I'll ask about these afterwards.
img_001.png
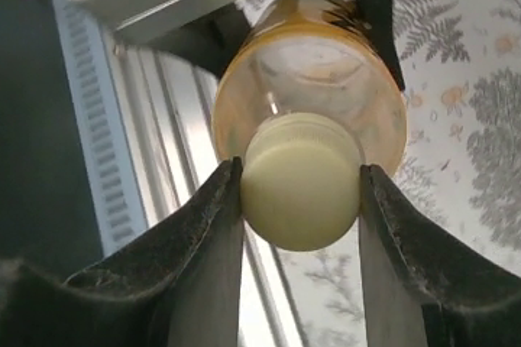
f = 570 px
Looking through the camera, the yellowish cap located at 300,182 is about 129 millimetres away.
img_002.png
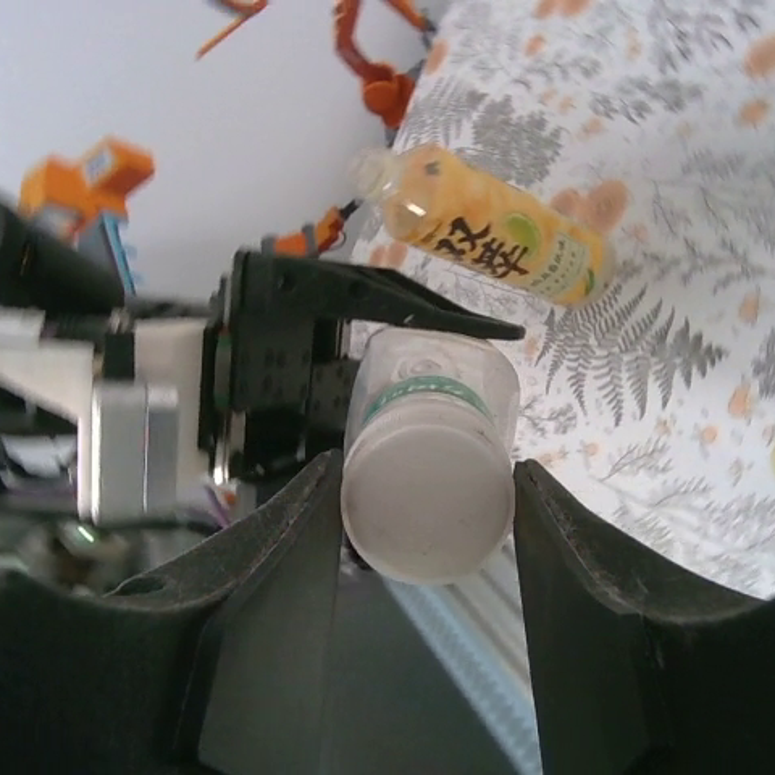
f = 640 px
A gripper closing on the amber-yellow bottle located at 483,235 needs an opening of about 58 millimetres.
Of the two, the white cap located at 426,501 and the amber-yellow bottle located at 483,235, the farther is the amber-yellow bottle.
